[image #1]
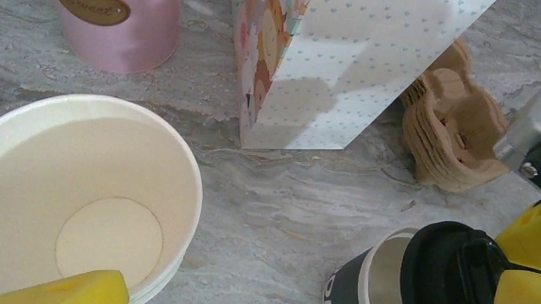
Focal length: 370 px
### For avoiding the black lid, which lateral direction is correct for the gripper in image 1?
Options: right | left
left

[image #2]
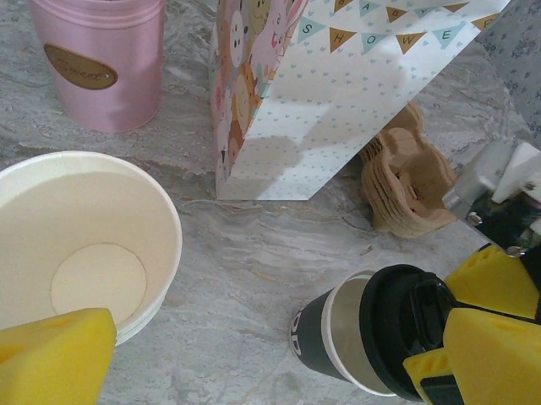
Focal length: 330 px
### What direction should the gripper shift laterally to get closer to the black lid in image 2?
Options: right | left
right

